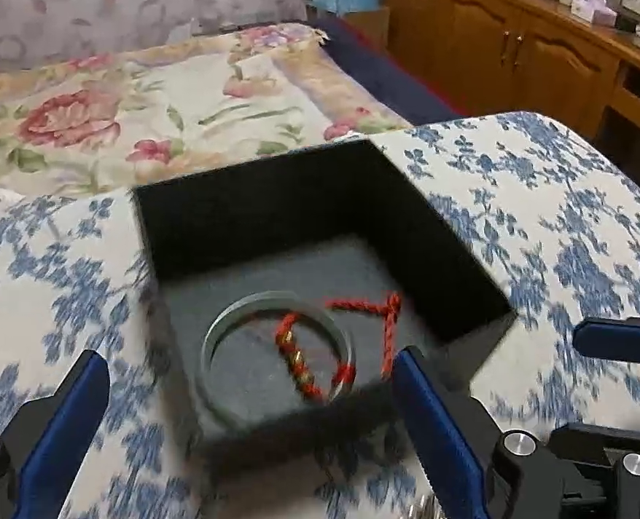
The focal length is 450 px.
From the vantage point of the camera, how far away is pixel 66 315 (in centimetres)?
20.8

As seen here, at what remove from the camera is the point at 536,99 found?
1290 millimetres

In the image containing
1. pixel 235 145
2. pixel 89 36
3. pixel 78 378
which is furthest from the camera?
pixel 89 36

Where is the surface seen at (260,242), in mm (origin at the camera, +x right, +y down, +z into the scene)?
(-32, -9, 243)

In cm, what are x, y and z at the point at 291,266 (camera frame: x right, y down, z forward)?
(-1.5, 0.4, 24.7)

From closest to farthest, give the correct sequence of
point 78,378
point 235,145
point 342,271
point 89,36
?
point 78,378
point 342,271
point 235,145
point 89,36

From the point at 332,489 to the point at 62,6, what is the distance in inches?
79.85

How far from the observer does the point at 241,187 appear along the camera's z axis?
0.718 ft

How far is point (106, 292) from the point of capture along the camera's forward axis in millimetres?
221

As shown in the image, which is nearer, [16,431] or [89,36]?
[16,431]

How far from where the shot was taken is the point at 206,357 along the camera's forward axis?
0.660 ft

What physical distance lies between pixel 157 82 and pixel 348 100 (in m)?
0.489

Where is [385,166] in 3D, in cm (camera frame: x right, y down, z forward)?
(3.5, -4.8, 22.8)

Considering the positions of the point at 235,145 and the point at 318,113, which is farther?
the point at 318,113

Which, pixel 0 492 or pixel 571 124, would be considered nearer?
pixel 0 492

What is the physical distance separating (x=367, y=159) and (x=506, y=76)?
140.2cm

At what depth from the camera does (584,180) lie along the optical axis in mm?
343

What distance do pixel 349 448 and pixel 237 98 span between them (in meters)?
0.941

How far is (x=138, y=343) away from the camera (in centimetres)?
20.3

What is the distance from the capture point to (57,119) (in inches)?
34.72

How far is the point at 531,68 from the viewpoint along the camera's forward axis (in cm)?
126.1

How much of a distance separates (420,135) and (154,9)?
184.1 centimetres

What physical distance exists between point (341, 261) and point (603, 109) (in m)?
1.260
